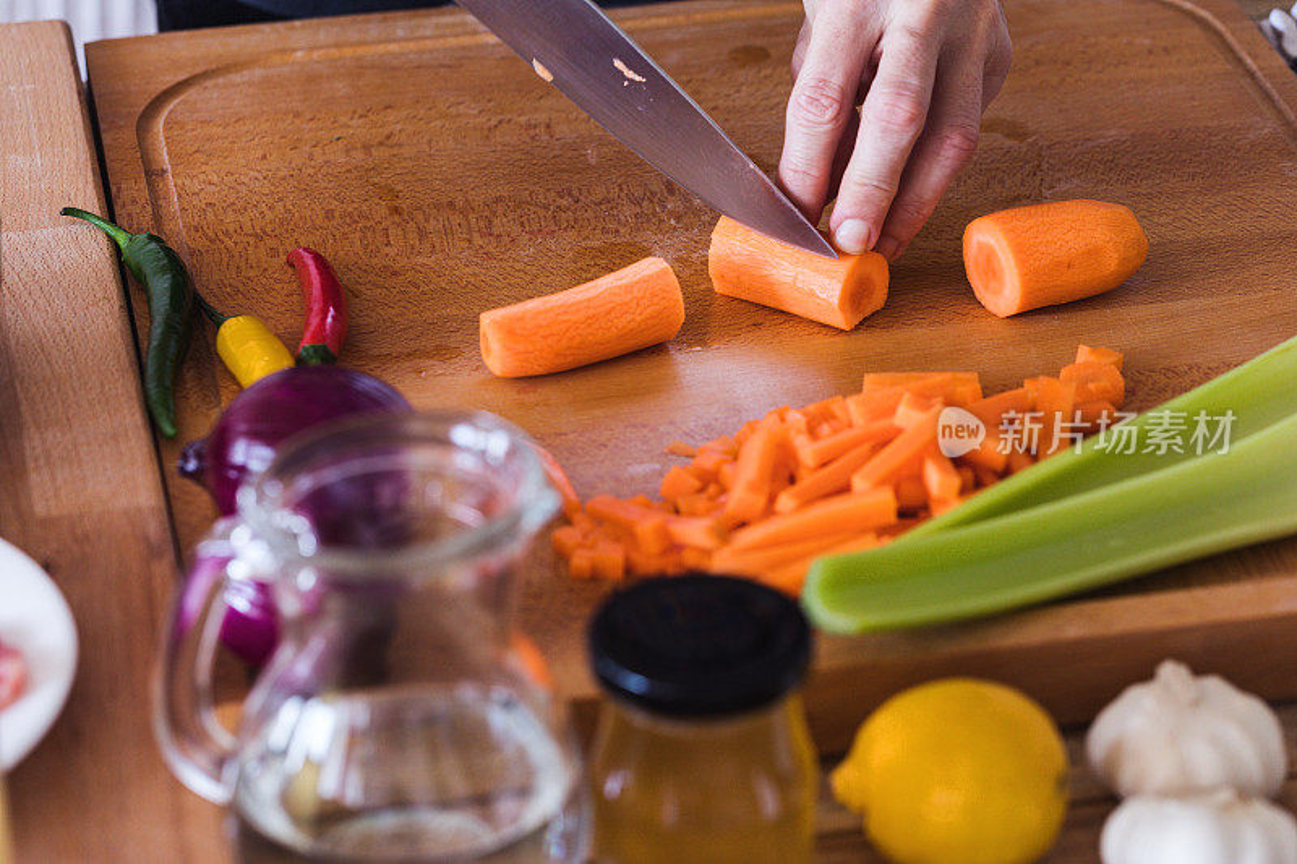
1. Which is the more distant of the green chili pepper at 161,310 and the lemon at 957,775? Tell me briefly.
That's the green chili pepper.
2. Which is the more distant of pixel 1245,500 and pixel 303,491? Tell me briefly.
That's pixel 1245,500.
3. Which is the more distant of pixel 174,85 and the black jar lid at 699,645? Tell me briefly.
That's pixel 174,85.
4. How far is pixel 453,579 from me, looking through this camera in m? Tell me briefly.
Looks like 0.616 m.
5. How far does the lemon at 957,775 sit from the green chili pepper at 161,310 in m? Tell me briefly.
I'd say 0.431 m.
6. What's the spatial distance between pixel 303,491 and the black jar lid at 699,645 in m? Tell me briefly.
Roughly 0.123 m.
